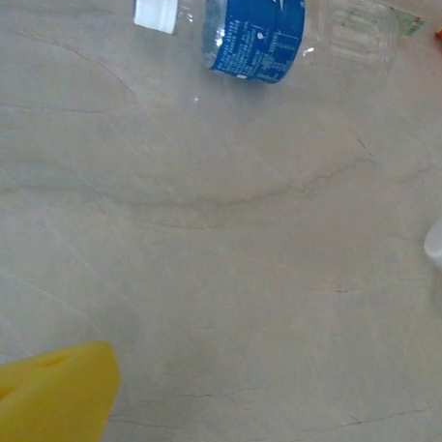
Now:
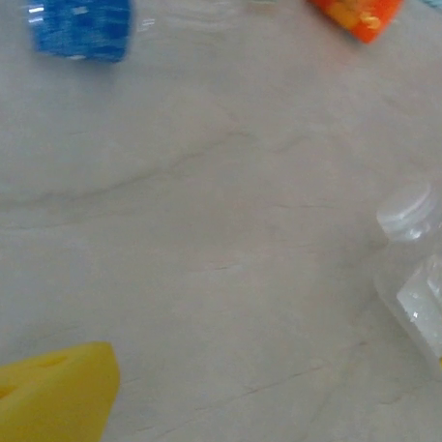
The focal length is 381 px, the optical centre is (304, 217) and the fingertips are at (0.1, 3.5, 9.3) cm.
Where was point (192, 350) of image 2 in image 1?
[308, 370]
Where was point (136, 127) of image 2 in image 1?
[279, 144]
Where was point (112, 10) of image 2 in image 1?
[283, 37]
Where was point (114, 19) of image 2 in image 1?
[283, 45]
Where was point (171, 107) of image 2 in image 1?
[310, 129]
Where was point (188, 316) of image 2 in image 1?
[306, 335]
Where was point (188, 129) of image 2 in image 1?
[322, 151]
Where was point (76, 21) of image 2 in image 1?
[252, 45]
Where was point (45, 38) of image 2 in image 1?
[224, 58]
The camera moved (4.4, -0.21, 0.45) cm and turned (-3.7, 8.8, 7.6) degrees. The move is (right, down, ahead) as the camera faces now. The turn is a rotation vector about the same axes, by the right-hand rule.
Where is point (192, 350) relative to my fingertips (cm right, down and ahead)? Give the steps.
In image 1: (308, 370)
Lens distortion: small
With the camera's turn undone = (308, 370) rotated by (3.7, -8.8, -7.6) degrees = (268, 345)
Parallax in x = 268 - 192 = 76 px
Pixels from centre = 268 - 304 = -36 px
Depth = (focal length * move right - pixels from centre * move ahead) / parallax = (381 * 4.4 - (-36) * 0.45) / 76 = (1676.4 - (-16.2)) / 76 = 1692.6 / 76 = 22.3 cm
Right of the camera = (x - centre x) * depth / focal length = (192 - 304) * 22.3 / 381 = -6.6 cm
Down from the camera = (y - centre y) * depth / focal length = (350 - 217) * 22.3 / 381 = 7.8 cm
From the fingertips = (right, down, depth) - fingertips = (-6.6, 7.8, 22.3) - (0.1, 3.5, 9.3) = (-6.7, 4.3, 13.0) cm
Between the fingers? no
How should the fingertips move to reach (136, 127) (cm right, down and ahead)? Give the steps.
In image 1: (279, 144)
Lens distortion: small
With the camera's turn undone = (279, 144) rotated by (3.7, -8.8, -7.6) degrees = (207, 124)
Parallax in x = 207 - 136 = 71 px
Pixels from centre = 207 - 304 = -97 px
Depth = (focal length * move right - pixels from centre * move ahead) / parallax = (381 * 4.4 - (-97) * 0.45) / 71 = (1676.4 - (-43.65)) / 71 = 1720.05 / 71 = 24.2 cm
Right of the camera = (x - centre x) * depth / focal length = (136 - 304) * 24.2 / 381 = -10.7 cm
Down from the camera = (y - centre y) * depth / focal length = (127 - 217) * 24.2 / 381 = -5.7 cm
From the fingertips = (right, down, depth) - fingertips = (-10.7, -5.7, 24.2) - (0.1, 3.5, 9.3) = (-10.8, -9.2, 14.9) cm
Between the fingers? no
